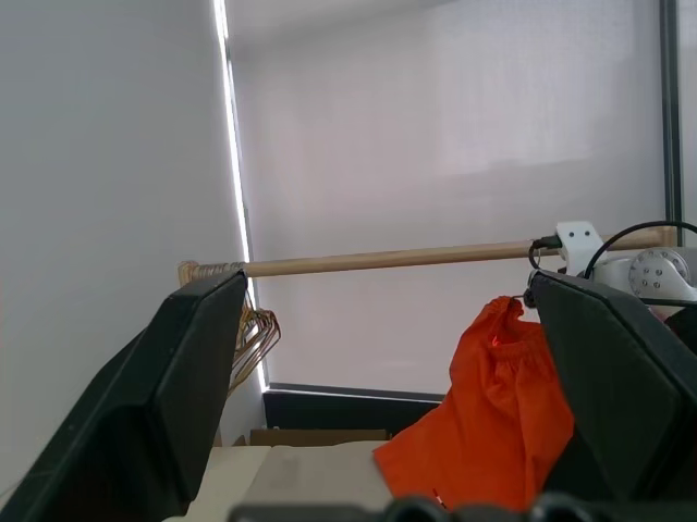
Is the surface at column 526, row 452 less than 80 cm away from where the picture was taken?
Yes

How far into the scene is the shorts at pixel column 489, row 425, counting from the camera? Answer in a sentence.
Seen from the camera, the shorts at pixel column 489, row 425 lies at a depth of 57.1 cm.

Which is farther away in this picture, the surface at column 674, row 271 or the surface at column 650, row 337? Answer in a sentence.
Of the surface at column 674, row 271 and the surface at column 650, row 337, the more distant from the viewpoint is the surface at column 674, row 271.

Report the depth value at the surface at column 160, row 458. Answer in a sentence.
The distance between the lens and the surface at column 160, row 458 is 6.8 cm.

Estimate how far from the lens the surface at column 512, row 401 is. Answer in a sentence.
In this image, the depth of the surface at column 512, row 401 is roughly 54.6 cm.

